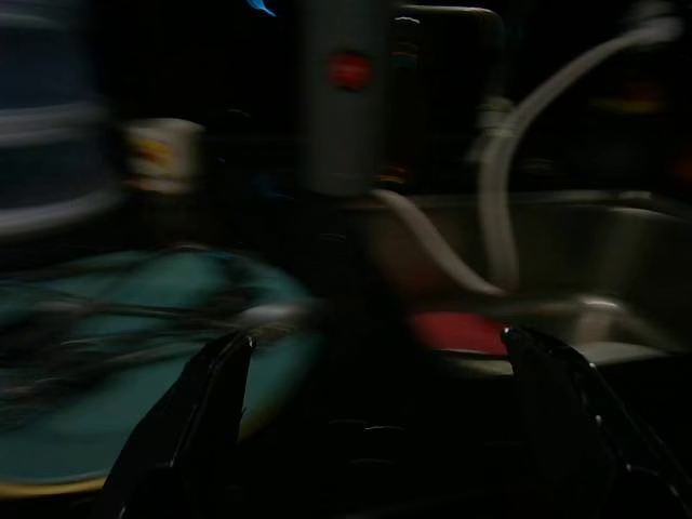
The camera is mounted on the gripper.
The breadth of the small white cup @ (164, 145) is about 8.3 centimeters.
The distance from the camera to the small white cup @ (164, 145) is 54.8 centimeters.
